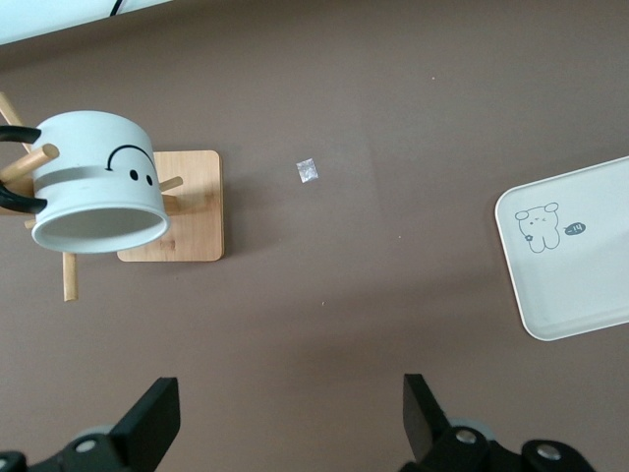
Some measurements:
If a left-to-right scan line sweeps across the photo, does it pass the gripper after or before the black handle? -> After.
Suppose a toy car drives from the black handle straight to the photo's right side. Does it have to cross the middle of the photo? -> Yes.
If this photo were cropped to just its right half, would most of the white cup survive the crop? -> No.
